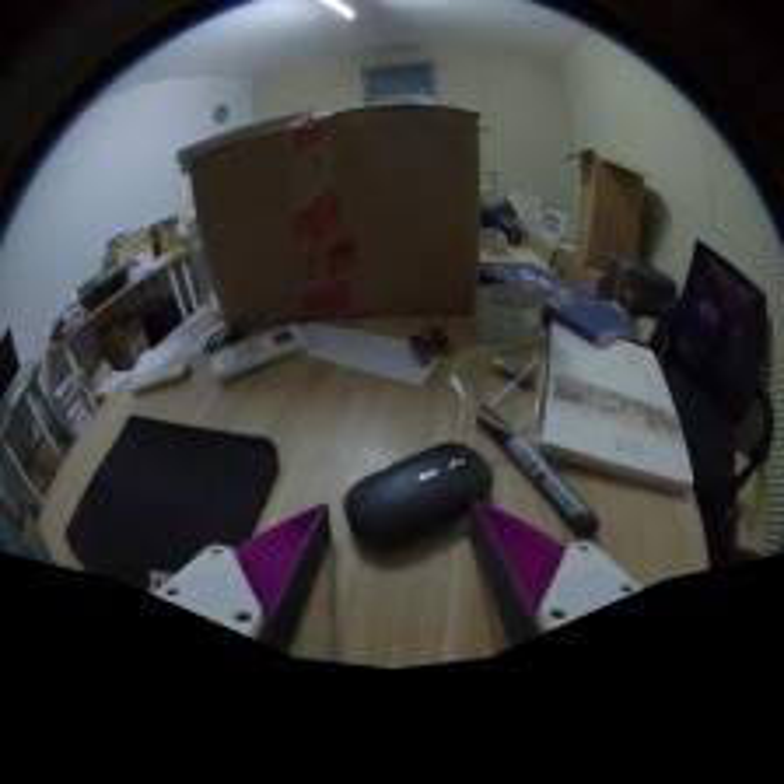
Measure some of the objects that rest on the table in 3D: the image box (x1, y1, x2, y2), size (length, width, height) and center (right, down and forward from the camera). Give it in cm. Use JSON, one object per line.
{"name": "black computer mouse", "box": [343, 441, 494, 546], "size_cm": [9.2, 4.4, 4.0], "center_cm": [1.8, 7.1, 18.8]}

